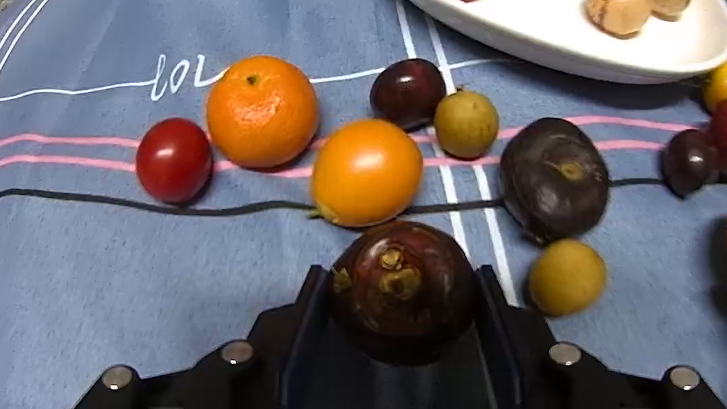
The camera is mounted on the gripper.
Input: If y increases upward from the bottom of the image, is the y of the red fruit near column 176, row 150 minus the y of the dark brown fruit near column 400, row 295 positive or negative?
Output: positive
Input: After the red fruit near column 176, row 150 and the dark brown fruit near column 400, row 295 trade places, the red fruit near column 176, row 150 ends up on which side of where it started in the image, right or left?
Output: right
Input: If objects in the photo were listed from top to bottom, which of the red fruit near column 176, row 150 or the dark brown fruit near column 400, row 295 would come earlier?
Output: the red fruit
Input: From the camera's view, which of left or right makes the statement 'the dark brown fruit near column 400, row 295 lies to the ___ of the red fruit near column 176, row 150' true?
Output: right
